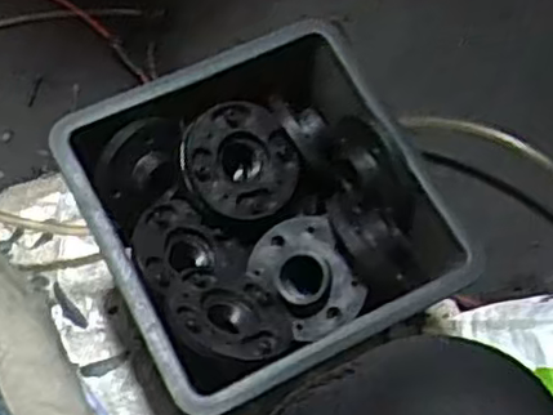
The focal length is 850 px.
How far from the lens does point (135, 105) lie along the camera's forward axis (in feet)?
2.207

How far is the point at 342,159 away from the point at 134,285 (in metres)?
0.216

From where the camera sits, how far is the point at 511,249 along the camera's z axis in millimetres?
908

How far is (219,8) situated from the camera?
106.6 centimetres

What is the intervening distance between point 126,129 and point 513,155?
1.431 feet

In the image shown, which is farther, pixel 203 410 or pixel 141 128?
pixel 141 128

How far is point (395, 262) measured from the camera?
66.7 centimetres

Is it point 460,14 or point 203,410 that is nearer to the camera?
point 203,410

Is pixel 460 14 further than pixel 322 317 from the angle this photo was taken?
Yes

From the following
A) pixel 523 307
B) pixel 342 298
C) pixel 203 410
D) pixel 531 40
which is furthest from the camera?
pixel 531 40

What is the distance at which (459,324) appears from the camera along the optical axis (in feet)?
2.742

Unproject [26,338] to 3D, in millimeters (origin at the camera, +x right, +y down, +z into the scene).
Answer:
(-172, 90, 578)

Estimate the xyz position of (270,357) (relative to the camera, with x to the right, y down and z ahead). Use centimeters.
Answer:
(-0.5, 10.7, 60.2)

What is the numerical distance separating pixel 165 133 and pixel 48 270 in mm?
265

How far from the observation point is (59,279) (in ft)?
2.818

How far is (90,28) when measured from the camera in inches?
38.21

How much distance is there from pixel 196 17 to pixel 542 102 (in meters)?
0.431

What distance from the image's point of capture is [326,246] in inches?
26.09

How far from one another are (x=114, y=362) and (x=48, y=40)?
0.385m

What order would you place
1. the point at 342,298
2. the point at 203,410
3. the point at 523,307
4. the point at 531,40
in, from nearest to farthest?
the point at 203,410, the point at 342,298, the point at 523,307, the point at 531,40

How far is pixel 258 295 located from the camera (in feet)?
2.153

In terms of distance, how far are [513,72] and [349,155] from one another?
0.409 meters

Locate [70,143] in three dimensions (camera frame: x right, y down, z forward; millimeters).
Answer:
(-160, -49, 651)
